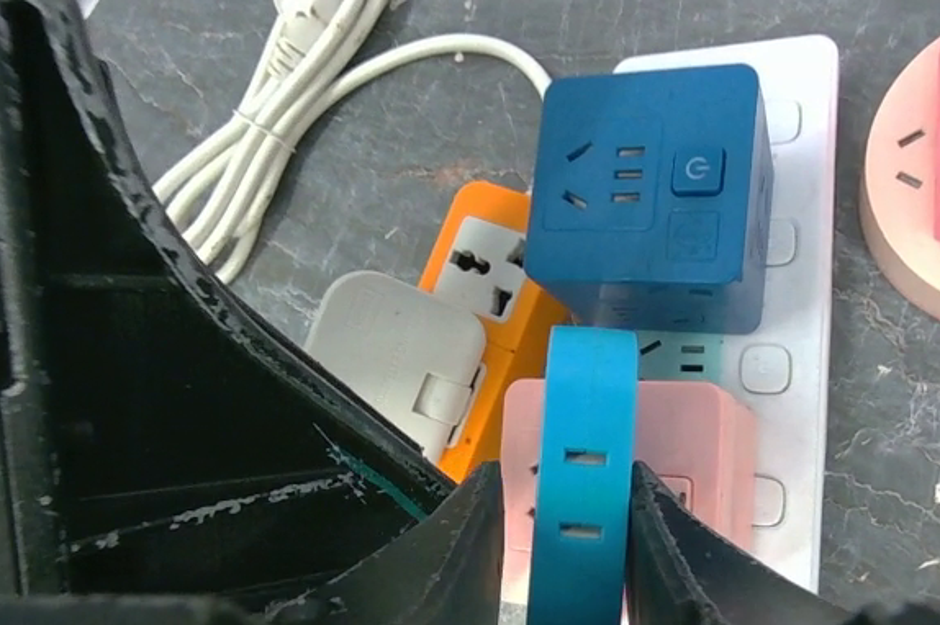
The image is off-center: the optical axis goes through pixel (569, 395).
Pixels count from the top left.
In the camera frame (x right, y down, z forward), what are the coordinates of the blue cube plug if the origin is placed at the point where the gripper's fingertips meet? Use cm.
(2.3, -7.8, 3.4)
Tell me the coordinates of the white power strip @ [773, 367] in the camera's frame of reference, where the axes are x right, y down, z forward, in cm.
(6.5, -0.9, 22.5)
